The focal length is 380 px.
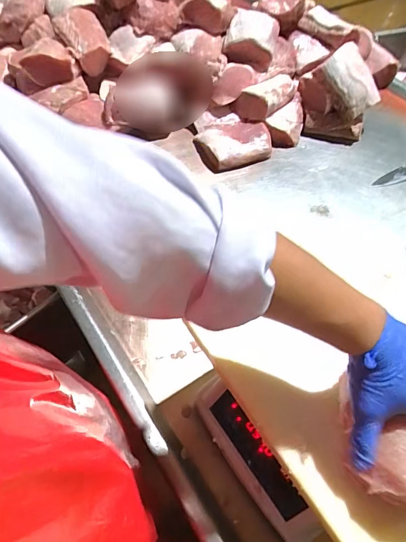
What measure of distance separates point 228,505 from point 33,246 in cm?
47.0

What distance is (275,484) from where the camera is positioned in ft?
1.584

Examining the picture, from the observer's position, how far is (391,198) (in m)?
0.876

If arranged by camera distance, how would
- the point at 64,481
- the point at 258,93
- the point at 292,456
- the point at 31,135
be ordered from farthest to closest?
the point at 258,93 > the point at 292,456 > the point at 64,481 > the point at 31,135

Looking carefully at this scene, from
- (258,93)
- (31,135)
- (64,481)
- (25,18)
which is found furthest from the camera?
(25,18)

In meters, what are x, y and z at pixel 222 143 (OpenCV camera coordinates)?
(0.046, -0.300, 0.898)

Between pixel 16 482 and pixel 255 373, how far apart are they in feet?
0.916

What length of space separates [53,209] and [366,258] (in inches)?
26.33

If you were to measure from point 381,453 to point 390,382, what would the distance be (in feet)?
0.229

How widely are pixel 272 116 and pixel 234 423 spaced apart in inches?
28.65

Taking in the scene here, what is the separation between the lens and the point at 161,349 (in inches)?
25.53

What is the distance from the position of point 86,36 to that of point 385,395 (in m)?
1.025

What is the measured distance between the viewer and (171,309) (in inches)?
11.73

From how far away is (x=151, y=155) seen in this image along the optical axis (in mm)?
275

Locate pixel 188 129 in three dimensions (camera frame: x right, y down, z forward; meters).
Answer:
(-0.037, -0.355, 0.960)

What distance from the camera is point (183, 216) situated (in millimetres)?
266

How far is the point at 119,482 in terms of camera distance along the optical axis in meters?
0.319

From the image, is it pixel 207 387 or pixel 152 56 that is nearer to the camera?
pixel 207 387

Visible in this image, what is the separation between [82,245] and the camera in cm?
23.5

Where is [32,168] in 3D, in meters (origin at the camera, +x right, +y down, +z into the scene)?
(-0.092, -0.056, 0.208)

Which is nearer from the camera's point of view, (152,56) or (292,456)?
(292,456)

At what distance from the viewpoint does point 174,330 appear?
0.663 meters

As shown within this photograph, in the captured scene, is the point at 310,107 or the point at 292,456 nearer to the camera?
the point at 292,456
